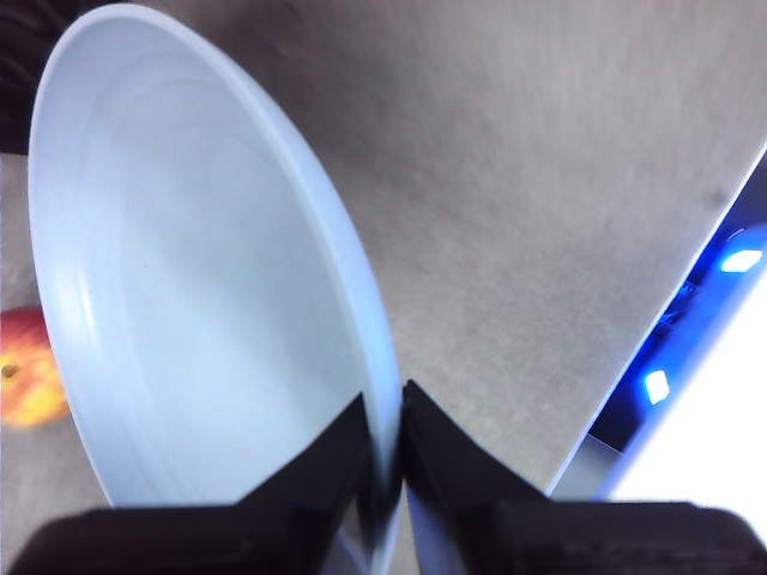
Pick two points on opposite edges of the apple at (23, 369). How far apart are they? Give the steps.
True span ~ 7.3 cm
Opposite edges: (9, 310), (37, 424)
Apparent span = sqrt((37 - 9)**2 + (424 - 310)**2) = 117 px
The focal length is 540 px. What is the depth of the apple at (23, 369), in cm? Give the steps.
Distance = focal length * true span / apparent span = 540 * 7.3 / 117 = 33.7 cm
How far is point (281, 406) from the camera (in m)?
0.183
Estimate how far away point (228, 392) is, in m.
0.198
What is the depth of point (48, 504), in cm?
42.1
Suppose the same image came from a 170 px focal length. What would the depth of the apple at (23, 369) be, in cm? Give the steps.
Distance = focal length * true span / apparent span = 170 * 7.3 / 117 = 10.6 cm
